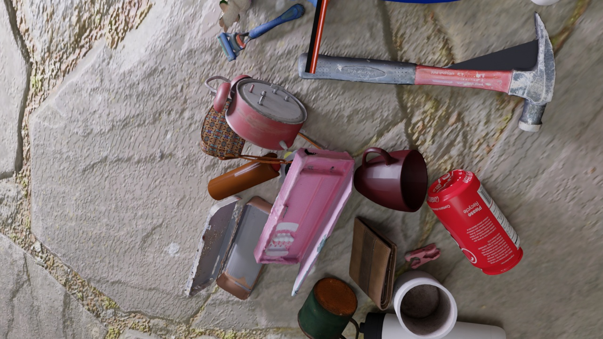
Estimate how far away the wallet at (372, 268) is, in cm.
68.6
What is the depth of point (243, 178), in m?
0.70
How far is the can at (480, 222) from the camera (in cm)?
60.4
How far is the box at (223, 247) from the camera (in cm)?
77.0
